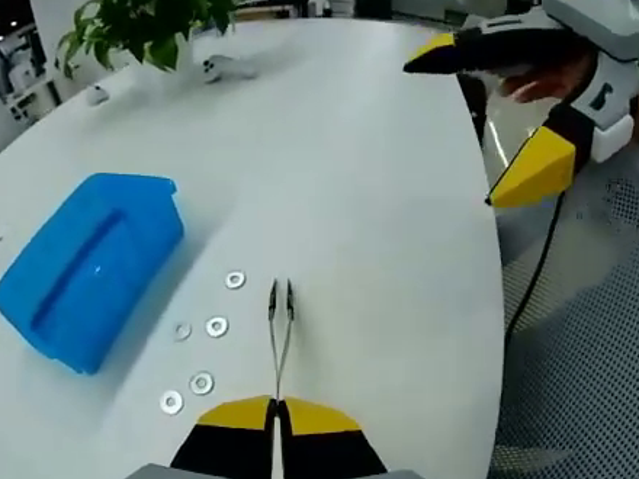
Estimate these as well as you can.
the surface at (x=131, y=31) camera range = 38.3 centimetres
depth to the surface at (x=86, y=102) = 60.6 centimetres
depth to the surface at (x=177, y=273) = 23.0 centimetres
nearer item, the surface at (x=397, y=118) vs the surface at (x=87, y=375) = The surface at (x=87, y=375)
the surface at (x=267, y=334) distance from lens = 19.7 centimetres
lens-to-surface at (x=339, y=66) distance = 59.0 centimetres
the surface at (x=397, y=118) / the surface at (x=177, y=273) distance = 35.5 centimetres
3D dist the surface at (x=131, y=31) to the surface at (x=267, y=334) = 57.2 centimetres
